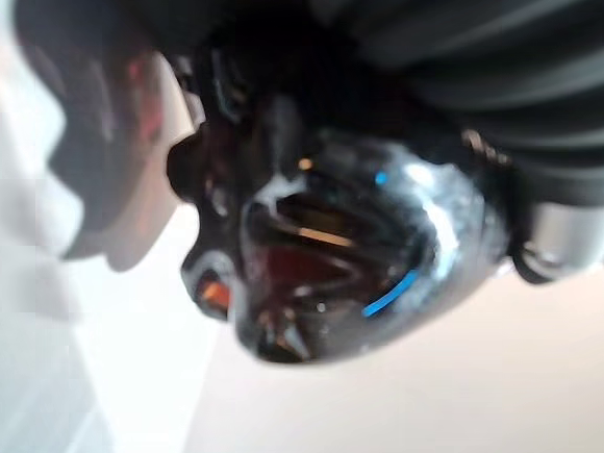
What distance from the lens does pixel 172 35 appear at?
79mm

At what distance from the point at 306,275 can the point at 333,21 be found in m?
0.05

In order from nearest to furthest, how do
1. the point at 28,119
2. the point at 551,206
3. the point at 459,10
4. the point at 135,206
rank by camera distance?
the point at 459,10
the point at 551,206
the point at 28,119
the point at 135,206

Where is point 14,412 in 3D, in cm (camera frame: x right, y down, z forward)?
(-8.3, 5.4, 9.3)

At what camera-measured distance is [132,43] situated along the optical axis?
4.62 inches

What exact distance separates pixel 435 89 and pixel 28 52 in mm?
97

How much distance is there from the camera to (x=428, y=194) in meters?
0.07

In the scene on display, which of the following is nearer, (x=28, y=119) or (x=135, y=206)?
(x=28, y=119)

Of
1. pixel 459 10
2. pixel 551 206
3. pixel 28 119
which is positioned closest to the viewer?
pixel 459 10

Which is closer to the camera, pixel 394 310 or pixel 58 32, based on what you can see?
pixel 394 310

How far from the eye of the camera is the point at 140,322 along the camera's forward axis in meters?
0.14

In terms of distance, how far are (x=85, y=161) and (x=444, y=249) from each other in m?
0.11

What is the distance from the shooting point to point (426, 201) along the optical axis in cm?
6.6

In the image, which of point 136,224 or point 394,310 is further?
point 136,224

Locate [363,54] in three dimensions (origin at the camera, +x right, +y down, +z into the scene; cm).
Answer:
(1.1, -3.1, 6.1)

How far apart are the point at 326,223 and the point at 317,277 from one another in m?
0.01

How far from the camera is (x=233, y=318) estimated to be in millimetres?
82

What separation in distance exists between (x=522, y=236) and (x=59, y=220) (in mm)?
128

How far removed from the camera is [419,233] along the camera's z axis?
0.07 m

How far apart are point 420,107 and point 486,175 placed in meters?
0.02

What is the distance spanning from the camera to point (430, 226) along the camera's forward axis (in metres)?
0.07

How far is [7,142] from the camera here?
84 millimetres

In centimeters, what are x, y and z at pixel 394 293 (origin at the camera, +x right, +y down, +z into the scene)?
(2.0, 1.4, 6.9)
